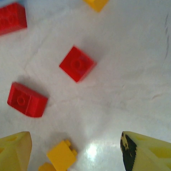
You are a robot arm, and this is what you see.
1. If the gripper were to line up with the yellow lego at [61, 155], would it shift left or right?
left
2. How much does the wrist need to advance for the fingertips to be even with the yellow lego at [61, 155]?
5.7 centimetres
3. Looking at the wrist camera feed, what's the up/down separation between the yellow lego at [61, 155] and the gripper's pointing line?
9.1 centimetres down
